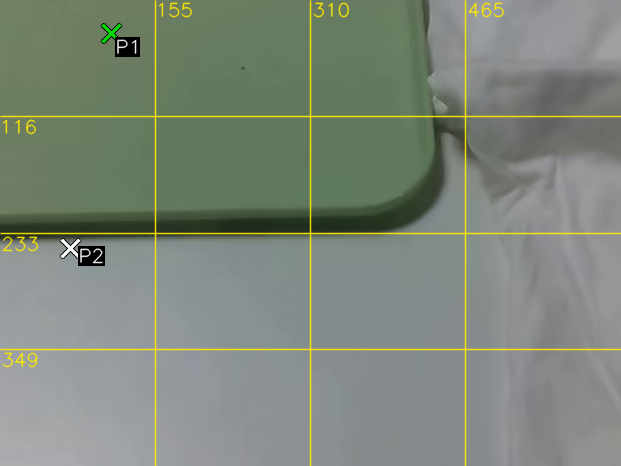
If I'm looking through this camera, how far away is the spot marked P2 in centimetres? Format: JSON {"estimate_cm": 39.2}
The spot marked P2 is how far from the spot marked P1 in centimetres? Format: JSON {"estimate_cm": 11.4}
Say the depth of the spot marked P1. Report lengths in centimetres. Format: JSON {"estimate_cm": 44.8}
